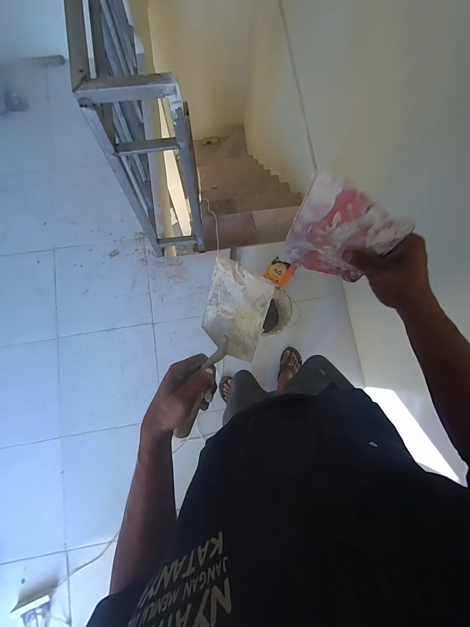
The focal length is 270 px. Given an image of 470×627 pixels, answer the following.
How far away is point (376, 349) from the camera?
134.1 cm

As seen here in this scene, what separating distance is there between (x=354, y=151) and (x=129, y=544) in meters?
1.396

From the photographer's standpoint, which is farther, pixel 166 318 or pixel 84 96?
pixel 166 318

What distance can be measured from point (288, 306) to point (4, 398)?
58.44 inches

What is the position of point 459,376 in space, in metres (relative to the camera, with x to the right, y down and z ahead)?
(0.287, 0.081, 0.343)

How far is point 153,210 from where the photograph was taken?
1396 mm

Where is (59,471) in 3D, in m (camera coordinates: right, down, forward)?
(-0.848, 0.765, 1.291)

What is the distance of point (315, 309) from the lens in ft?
4.756

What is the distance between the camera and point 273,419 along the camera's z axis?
59.6 cm

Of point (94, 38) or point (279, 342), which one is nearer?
point (94, 38)

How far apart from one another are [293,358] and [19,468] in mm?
1476

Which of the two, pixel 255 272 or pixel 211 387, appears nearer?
pixel 211 387

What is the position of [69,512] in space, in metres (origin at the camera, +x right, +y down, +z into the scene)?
(-0.782, 0.941, 1.263)

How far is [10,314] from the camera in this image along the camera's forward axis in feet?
4.667

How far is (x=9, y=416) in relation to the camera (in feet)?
4.367

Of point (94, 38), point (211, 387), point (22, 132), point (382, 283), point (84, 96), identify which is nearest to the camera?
point (382, 283)

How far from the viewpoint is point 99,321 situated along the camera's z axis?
1.429m

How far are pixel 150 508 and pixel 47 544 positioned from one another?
1440 millimetres

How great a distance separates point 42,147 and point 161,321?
135.2cm

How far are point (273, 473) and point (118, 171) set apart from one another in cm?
94.2

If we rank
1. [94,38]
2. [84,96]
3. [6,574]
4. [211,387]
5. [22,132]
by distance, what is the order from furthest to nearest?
[22,132]
[6,574]
[94,38]
[84,96]
[211,387]

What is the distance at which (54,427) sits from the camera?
4.351 feet

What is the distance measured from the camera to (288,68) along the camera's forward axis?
1.811m
